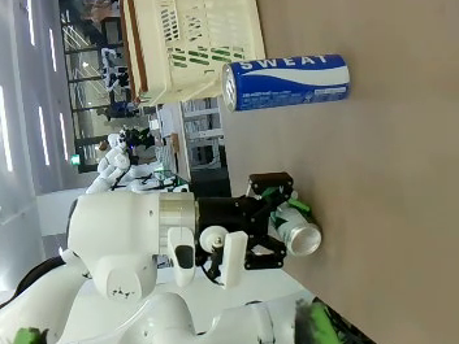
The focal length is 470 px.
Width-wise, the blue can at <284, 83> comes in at 51mm.
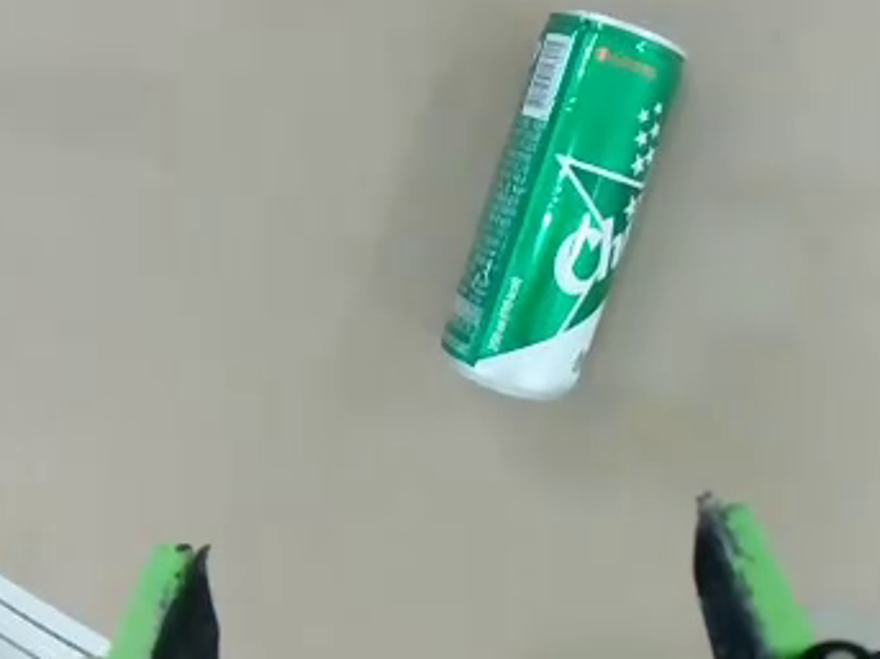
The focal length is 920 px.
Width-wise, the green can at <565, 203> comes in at 50mm.
